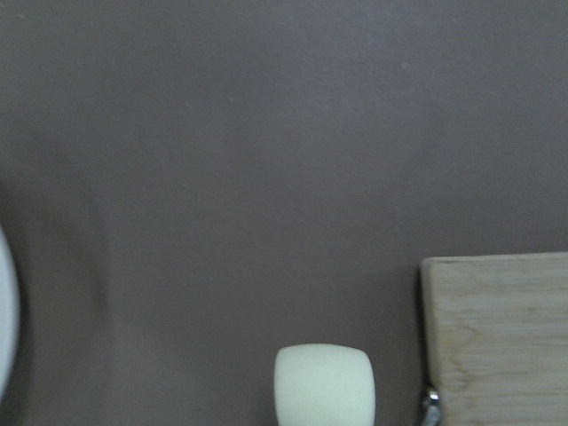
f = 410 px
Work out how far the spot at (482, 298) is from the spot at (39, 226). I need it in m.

Roughly 0.247 m in a straight line.

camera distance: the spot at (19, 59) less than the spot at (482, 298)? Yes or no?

no

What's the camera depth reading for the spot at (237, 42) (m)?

The spot at (237, 42) sits about 0.239 m away.

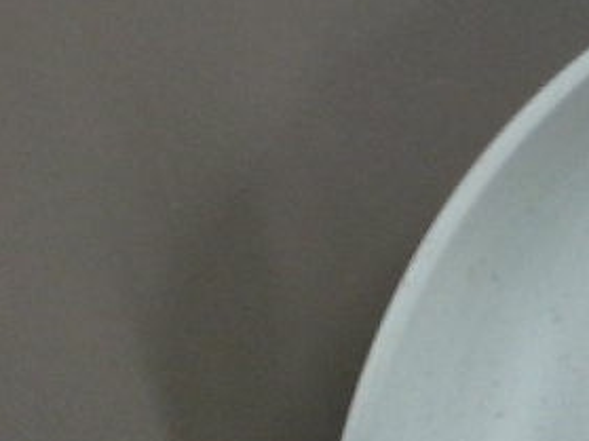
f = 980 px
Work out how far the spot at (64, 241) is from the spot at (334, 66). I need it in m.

Roughly 0.050 m in a straight line.

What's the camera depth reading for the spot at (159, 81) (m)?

The spot at (159, 81) sits about 0.152 m away.

